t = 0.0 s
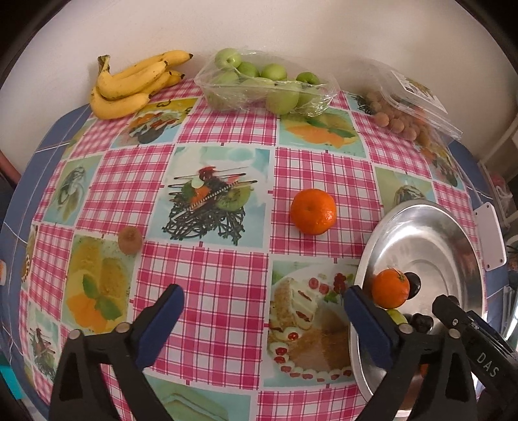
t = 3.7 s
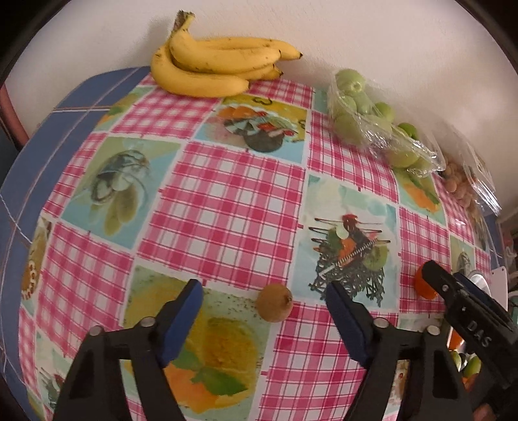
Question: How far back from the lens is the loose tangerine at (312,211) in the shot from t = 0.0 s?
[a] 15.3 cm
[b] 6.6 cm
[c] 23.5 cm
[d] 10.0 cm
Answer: [a]

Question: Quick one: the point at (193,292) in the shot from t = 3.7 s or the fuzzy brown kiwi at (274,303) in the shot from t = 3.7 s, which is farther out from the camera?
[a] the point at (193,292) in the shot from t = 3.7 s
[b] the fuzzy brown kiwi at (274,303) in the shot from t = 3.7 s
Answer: [b]

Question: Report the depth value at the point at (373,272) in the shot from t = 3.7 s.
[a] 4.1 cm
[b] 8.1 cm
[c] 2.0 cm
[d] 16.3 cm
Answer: [d]

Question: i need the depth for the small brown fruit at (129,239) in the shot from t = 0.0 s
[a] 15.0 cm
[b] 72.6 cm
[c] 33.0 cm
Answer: [a]

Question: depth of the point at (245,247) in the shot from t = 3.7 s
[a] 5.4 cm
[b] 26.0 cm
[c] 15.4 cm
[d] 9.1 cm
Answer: [c]

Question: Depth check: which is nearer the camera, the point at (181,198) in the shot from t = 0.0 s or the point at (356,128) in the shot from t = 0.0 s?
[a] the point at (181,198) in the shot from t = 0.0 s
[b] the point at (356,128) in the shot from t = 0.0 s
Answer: [a]

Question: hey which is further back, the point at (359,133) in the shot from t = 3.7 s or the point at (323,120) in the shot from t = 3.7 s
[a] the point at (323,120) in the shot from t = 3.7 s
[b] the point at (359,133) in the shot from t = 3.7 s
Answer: [a]

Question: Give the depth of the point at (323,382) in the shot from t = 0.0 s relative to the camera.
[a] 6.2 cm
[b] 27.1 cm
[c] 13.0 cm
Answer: [c]

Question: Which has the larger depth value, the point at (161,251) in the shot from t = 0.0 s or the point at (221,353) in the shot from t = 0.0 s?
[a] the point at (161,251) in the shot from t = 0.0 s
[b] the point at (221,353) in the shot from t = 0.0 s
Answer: [a]

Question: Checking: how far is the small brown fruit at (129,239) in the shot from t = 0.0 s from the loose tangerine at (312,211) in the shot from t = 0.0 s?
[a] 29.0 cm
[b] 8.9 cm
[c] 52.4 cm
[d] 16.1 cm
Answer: [d]

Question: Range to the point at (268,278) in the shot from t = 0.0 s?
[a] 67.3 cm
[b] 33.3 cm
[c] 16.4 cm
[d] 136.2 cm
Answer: [c]

